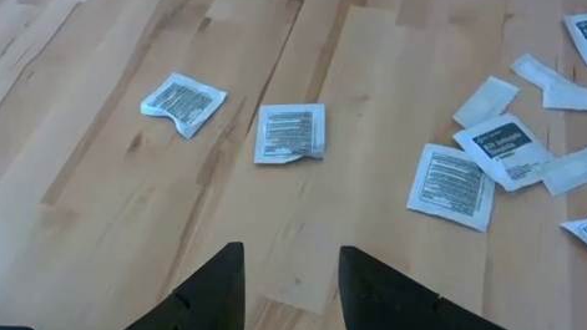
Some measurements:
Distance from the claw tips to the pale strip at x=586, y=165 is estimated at 26 cm.
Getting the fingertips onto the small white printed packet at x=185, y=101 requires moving 7 cm left, 1 cm up and 24 cm forward.
